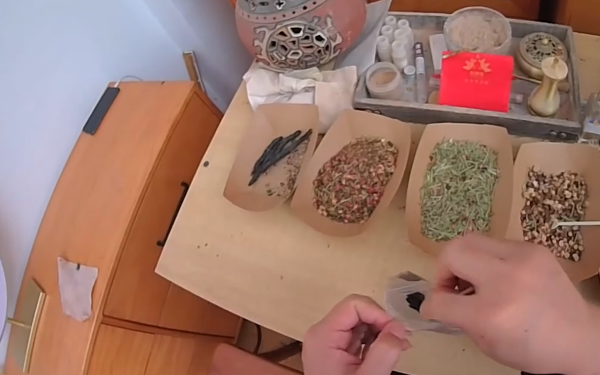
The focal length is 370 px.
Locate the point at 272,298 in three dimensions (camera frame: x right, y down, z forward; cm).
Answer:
(-3.8, 14.2, 45.0)

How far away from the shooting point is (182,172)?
85.6 cm

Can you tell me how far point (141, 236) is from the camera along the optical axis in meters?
0.766

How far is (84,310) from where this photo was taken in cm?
69.6

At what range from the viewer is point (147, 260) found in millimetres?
792

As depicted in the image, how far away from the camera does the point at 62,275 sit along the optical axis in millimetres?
752

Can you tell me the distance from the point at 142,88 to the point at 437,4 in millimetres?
793

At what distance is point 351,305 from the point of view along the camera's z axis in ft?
0.908

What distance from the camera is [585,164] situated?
1.117 feet

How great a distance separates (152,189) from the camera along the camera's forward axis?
2.528 ft

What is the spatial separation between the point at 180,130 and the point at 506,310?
78.8 cm

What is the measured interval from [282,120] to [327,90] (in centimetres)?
8.3

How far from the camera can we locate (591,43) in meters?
0.407

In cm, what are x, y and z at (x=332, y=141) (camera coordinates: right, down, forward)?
(4.4, -6.2, 49.1)

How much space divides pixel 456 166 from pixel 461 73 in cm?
12.1

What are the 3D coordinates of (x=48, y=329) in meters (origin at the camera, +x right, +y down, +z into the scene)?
(-0.653, 0.385, 0.724)
